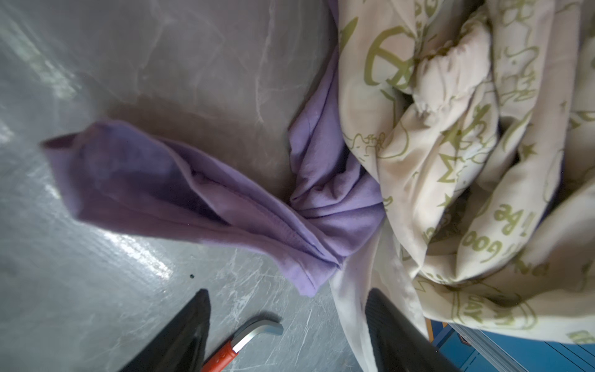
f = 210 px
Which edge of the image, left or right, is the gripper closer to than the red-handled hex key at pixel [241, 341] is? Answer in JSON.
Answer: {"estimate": "right"}
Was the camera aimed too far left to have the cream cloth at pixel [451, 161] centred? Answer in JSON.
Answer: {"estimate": "yes"}
